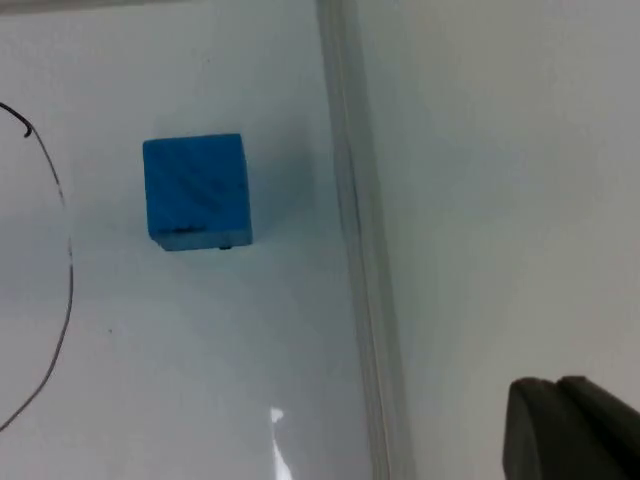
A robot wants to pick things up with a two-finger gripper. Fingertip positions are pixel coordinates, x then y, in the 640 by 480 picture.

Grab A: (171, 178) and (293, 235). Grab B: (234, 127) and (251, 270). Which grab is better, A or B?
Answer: B

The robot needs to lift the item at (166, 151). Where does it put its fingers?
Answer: [[136, 207], [270, 195]]

